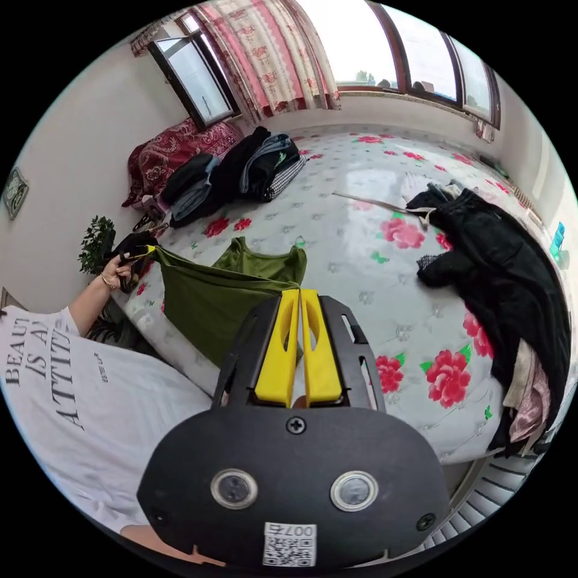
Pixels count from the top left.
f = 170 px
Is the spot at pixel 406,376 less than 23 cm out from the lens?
nope
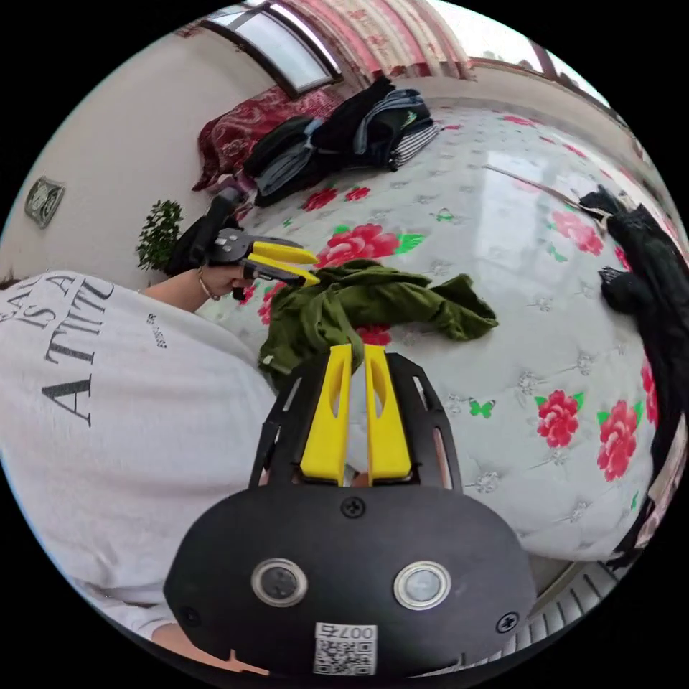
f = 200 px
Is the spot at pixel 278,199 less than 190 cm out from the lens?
yep
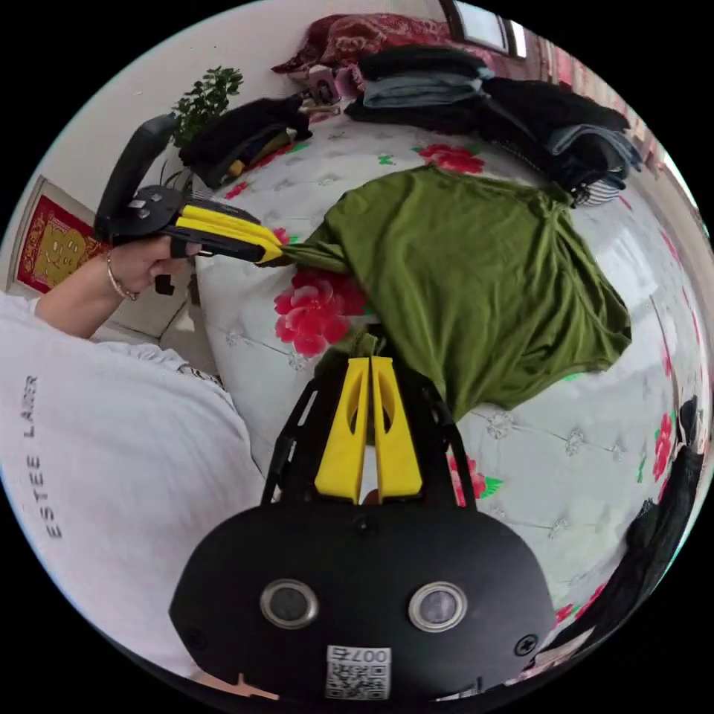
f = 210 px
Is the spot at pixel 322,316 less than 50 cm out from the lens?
yep
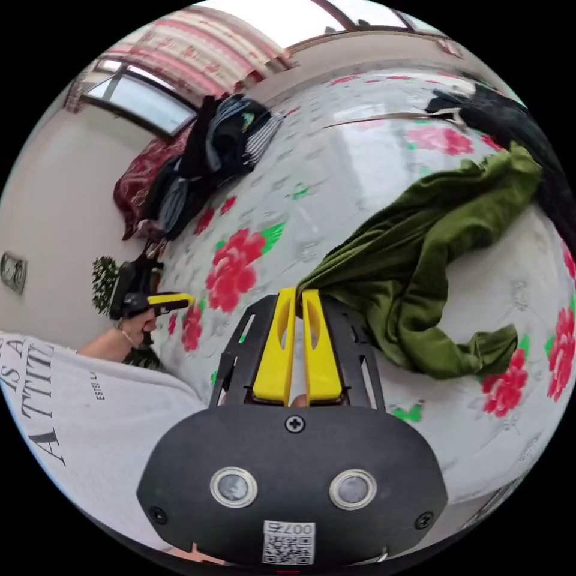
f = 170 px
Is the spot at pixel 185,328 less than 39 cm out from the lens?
nope
